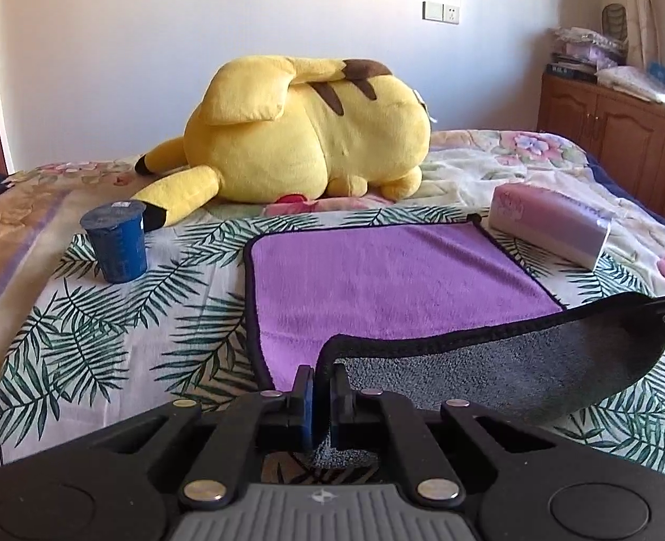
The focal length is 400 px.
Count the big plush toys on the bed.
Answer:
Just one
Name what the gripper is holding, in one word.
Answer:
Towel
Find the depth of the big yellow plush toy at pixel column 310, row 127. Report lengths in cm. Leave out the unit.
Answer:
52.8
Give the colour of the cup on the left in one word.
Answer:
Blue
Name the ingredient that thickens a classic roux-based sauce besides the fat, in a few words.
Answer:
Wheat flour
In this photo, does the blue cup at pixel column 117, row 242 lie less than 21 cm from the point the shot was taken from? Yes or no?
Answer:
No
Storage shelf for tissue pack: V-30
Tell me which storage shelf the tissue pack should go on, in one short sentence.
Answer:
The tissue pack should go on shelf V-30.
